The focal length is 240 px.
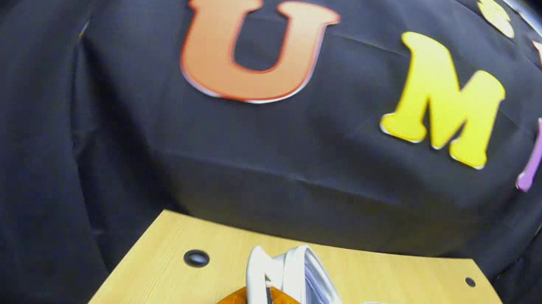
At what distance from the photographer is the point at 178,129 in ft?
1.456

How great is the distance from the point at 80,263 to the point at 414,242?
921 mm

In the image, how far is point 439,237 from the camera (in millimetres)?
513

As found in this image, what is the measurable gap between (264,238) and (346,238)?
0.203m

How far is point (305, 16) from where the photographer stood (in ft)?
1.263

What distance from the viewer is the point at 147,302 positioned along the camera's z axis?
258 mm

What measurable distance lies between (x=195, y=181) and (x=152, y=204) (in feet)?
0.483

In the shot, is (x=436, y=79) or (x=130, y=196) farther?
(x=130, y=196)

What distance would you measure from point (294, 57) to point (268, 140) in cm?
19.0

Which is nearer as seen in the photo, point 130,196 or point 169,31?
point 169,31

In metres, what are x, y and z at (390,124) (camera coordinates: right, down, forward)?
(0.244, -0.074, 0.437)

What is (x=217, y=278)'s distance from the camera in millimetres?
355

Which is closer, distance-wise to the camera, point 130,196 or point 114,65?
point 114,65

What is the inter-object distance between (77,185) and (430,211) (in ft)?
2.811

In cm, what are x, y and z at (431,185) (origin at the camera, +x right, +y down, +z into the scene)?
(39.0, 7.5, 46.6)

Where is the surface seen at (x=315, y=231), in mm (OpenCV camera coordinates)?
(107, 209, 511)

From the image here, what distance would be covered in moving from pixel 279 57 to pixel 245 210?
1.209ft

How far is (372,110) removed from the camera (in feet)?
1.416

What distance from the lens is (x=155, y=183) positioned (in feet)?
1.580

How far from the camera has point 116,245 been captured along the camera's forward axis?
0.514 metres

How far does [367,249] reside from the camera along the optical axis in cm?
52.8
